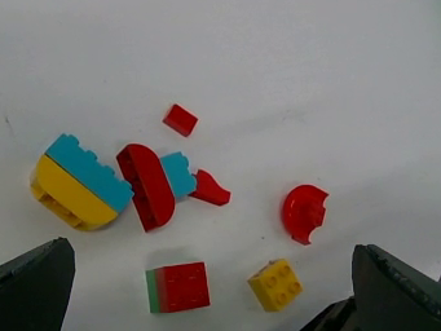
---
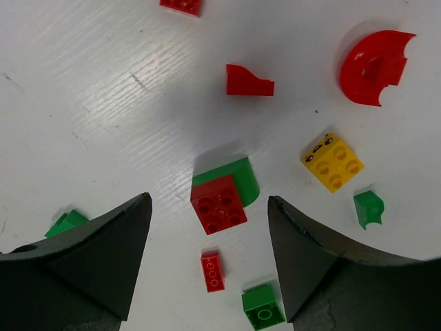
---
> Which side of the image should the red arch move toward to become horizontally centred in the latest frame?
Left.
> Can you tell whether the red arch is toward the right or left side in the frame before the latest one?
Left.
